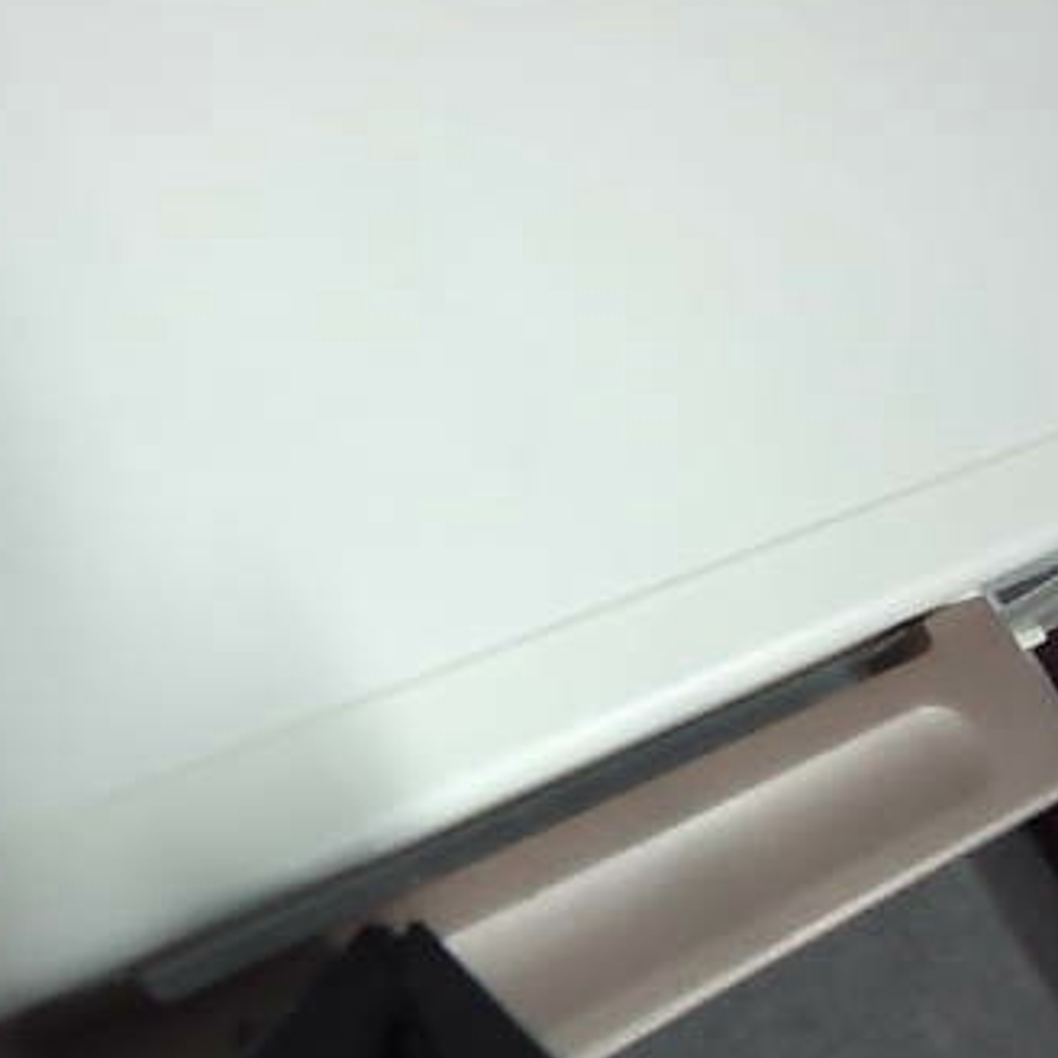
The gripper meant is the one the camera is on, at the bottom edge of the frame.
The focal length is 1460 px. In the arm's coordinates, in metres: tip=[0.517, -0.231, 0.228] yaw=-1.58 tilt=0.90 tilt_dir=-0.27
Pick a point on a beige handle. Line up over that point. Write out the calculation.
Beige handle: at (649, 901)
Where the gripper would land: (387, 1043)
Error right in the picture ~ 0.029 m
Error up in the picture ~ 0.018 m
Picture right, in the arm's axes = (cos(yaw), sin(yaw)) = (cos(-1.58), sin(-1.58)) = (-0.009, -1.000)
Picture up, in the arm's axes = (-sin(yaw), cos(yaw)) = (1.000, -0.009)
Move = error right * picture right + error up * picture up = 0.029 * (-0.009, -1.000) + 0.018 * (1.000, -0.009) = (0.018, -0.029) m
Target = tip + move = (0.517, -0.231) + (0.018, -0.029) = (0.535, -0.260) m
Length of the move = sqrt(0.018**2 + (-0.029)**2) = 0.034 m
Already lined up (within 0.02 m)? 0.034 >= 0.02, so no
